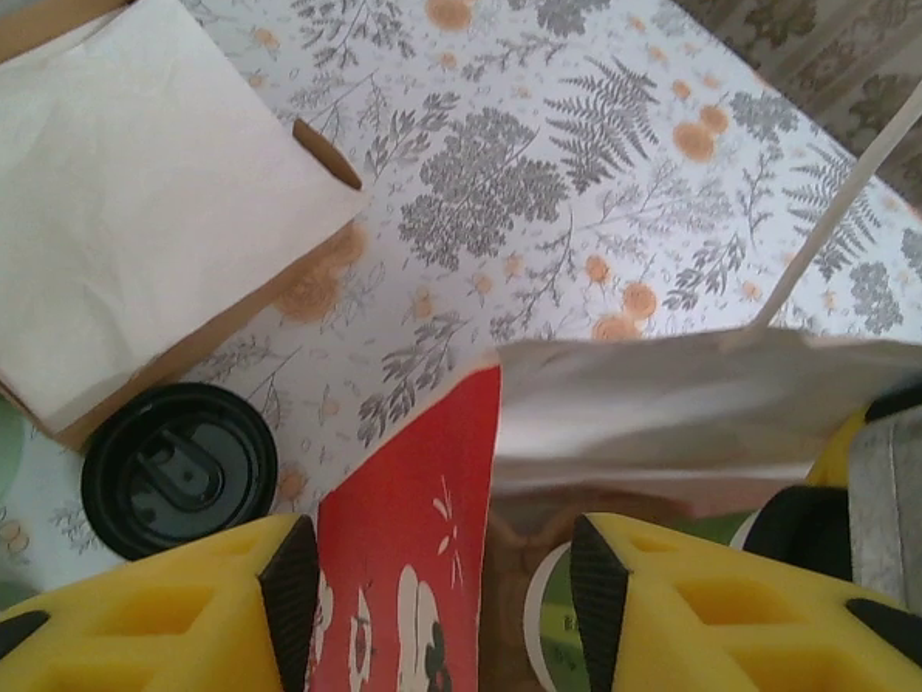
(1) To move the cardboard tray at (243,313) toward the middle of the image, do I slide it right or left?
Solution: right
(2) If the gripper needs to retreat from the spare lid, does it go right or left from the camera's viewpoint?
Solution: right
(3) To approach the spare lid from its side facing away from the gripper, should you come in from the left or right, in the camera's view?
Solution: left
